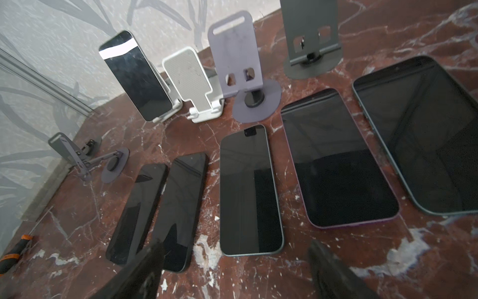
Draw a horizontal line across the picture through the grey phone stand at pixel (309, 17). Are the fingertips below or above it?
below
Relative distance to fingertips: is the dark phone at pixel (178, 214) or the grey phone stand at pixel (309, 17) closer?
dark phone
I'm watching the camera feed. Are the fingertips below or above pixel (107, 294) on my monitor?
above
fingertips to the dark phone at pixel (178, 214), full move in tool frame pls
left by 0.073 m, down by 0.092 m, forward by 0.111 m
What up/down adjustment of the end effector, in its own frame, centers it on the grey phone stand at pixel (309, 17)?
up by 0.130 m
